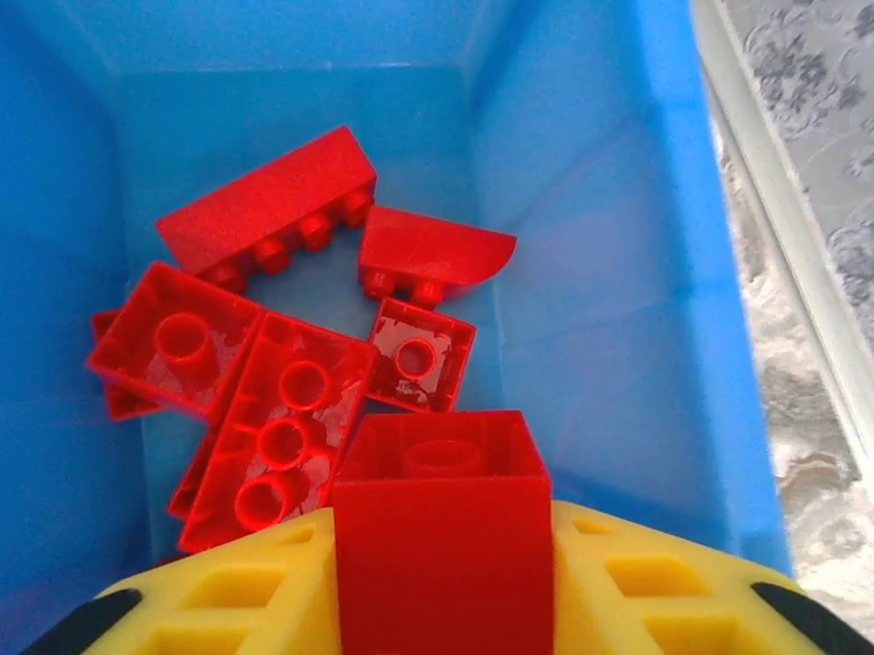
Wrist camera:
planar TCP move to the blue bin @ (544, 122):
right by 2.8 centimeters, then up by 6.1 centimeters
the red lego @ (243, 228) distance from viewpoint:
15.5 centimeters
fingertip-to-red lego @ (243, 228) lateral offset:
left by 5.8 centimeters
the red lego @ (243, 228) vert. offset from the tool axis, wrist cam:
up by 3.2 centimeters
the blue bin depth along approach from the gripper tips:
8.4 centimeters
